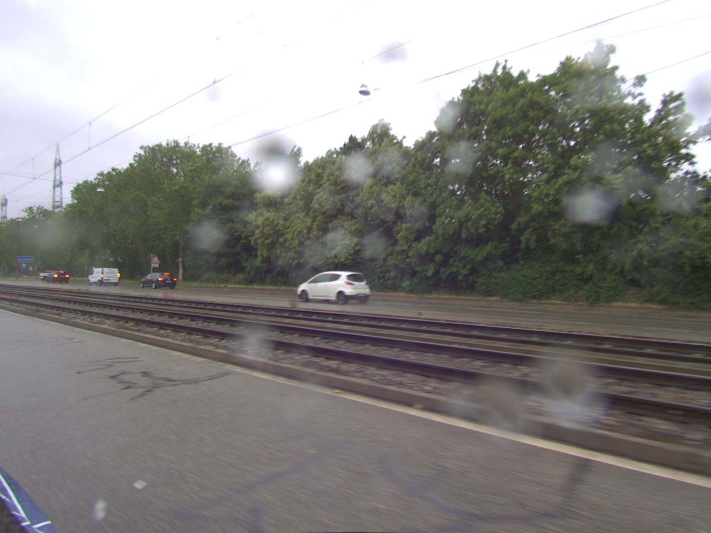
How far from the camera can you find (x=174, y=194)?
45855 millimetres

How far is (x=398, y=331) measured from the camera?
11659 mm

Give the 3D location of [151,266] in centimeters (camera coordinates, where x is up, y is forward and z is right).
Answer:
(-2, 5415, -2483)

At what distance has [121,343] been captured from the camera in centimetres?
965

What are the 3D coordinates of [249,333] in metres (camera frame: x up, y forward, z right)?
(-1.59, 10.81, -2.59)

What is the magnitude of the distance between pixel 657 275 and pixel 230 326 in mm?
17145

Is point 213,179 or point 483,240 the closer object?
point 483,240

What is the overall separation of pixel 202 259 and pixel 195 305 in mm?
31247

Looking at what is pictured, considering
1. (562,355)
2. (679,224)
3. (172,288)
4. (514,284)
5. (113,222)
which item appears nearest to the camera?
(562,355)

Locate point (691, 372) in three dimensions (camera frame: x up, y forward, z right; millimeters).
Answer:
(-1467, 6305, 4793)

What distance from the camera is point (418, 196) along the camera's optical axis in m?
28.8

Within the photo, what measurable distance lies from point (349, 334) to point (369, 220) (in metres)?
20.3

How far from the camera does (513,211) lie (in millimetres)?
23520

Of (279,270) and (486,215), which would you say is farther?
(279,270)

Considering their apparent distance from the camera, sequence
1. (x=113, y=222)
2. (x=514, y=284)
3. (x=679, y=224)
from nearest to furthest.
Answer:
1. (x=679, y=224)
2. (x=514, y=284)
3. (x=113, y=222)

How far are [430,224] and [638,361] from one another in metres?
23.4

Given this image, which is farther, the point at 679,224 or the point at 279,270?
the point at 279,270

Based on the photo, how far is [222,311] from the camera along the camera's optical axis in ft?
56.0

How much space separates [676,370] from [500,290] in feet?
55.4

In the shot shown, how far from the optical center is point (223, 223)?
42463 mm

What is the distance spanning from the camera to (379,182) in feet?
108

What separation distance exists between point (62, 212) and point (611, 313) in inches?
3320

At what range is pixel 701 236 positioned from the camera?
55.3 feet
